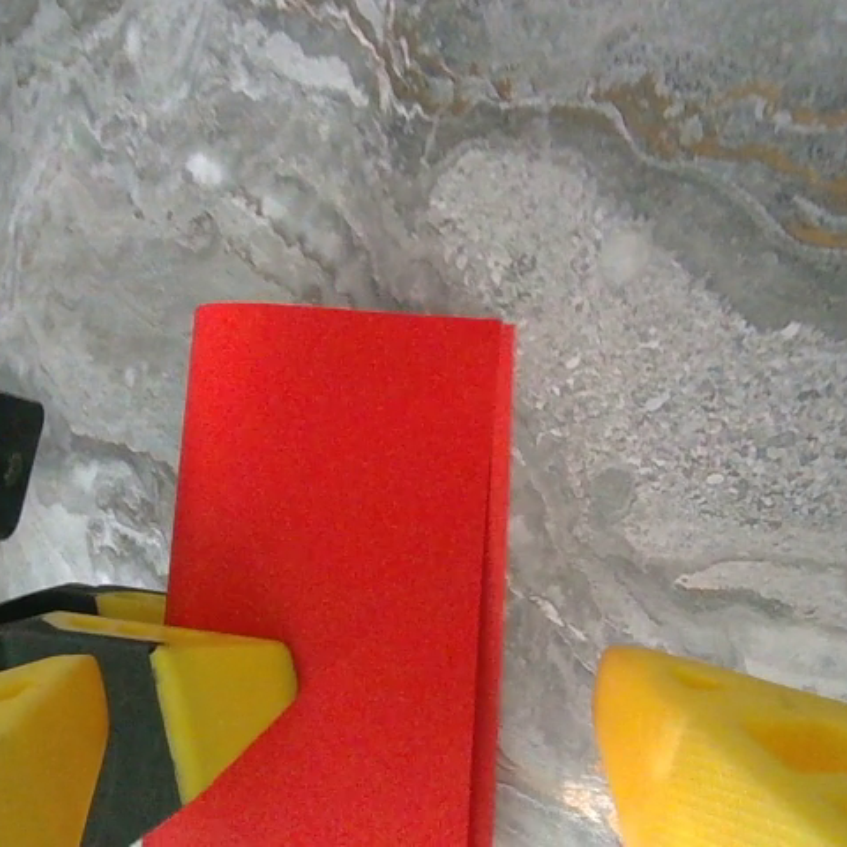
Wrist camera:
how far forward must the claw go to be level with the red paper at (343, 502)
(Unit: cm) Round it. The red paper at (343, 502) lies ahead of the gripper tips, along the gripper axis, by 8 centimeters.
